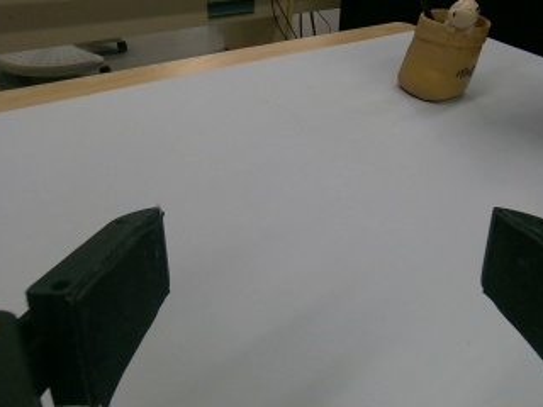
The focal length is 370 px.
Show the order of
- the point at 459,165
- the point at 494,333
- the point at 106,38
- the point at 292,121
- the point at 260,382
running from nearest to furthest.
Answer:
the point at 260,382 → the point at 494,333 → the point at 459,165 → the point at 292,121 → the point at 106,38

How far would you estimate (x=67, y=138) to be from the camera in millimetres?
313

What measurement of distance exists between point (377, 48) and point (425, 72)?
0.166 m

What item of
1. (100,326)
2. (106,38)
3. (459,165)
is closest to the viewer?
(100,326)

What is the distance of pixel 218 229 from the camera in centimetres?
24.2

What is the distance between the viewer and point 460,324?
0.196 metres

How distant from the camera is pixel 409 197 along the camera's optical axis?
0.901 feet

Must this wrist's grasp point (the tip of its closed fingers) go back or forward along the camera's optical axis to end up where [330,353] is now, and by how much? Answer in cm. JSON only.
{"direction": "forward", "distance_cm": 7.0}

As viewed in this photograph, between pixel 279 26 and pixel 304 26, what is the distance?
0.213 meters

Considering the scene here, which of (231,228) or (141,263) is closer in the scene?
(141,263)

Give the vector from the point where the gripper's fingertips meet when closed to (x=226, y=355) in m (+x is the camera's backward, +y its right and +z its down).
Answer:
(-0.068, -0.037, 0.068)

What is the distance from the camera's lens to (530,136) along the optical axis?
35.4cm

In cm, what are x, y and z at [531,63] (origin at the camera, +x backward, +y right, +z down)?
(-51.3, 37.8, -20.3)

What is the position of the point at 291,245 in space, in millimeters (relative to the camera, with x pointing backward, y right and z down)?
(-235, 13, 27)

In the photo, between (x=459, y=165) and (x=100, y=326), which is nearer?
(x=100, y=326)

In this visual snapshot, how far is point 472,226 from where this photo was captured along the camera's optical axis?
25.4 cm

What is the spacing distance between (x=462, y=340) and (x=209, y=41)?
226.0 cm

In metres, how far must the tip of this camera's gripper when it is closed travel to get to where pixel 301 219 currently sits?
0.140

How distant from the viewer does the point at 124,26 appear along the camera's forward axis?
4.300 feet

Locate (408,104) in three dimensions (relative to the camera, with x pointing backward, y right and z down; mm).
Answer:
(-391, 148, -108)

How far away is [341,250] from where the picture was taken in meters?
0.233

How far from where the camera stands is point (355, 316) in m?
0.198

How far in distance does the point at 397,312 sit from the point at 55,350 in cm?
17.8

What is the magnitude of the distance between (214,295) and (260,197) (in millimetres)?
87

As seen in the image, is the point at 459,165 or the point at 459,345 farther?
the point at 459,165

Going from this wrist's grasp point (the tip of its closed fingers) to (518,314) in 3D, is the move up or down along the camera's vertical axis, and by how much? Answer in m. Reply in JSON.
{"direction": "down", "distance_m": 0.019}

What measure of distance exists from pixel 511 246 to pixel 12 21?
57.22 inches
